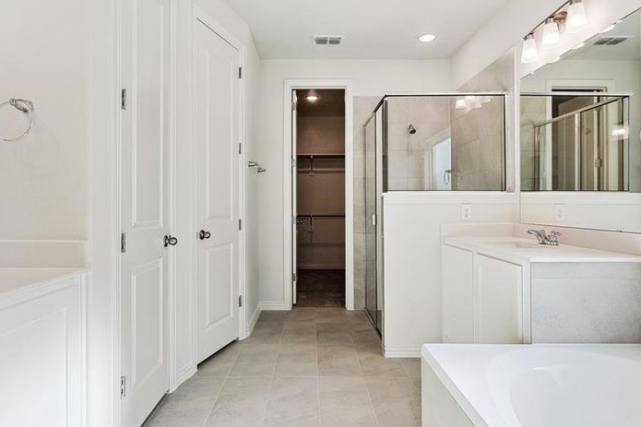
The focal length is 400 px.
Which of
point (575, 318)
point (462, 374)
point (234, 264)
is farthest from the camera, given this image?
point (234, 264)

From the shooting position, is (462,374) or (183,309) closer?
(462,374)

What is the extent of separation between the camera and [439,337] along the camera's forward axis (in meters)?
2.97

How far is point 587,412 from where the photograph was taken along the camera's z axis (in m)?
1.45

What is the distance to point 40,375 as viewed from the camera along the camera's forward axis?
1.24 metres

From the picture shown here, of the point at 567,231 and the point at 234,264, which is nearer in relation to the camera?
the point at 567,231

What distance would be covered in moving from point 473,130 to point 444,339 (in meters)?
1.58

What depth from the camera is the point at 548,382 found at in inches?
59.7

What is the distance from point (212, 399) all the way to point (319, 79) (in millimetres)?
3141

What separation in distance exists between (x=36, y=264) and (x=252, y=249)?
7.22 ft

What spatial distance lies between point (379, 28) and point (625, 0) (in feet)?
6.15

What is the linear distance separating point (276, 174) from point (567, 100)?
2.61m

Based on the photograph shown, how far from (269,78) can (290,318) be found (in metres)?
2.45

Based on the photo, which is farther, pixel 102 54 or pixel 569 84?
pixel 569 84

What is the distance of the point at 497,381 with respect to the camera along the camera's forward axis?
140 cm

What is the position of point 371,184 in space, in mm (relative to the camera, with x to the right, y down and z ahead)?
(464, -268, 3674)

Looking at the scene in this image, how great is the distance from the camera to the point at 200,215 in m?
2.66

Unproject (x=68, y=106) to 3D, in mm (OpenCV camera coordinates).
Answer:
(-968, -412, 1481)

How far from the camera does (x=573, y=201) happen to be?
2344 millimetres

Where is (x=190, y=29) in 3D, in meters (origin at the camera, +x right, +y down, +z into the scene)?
(-0.85, -1.21, 2.52)

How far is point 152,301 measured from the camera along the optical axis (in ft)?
6.77

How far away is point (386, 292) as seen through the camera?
298cm

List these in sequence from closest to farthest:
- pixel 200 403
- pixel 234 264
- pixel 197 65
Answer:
1. pixel 200 403
2. pixel 197 65
3. pixel 234 264
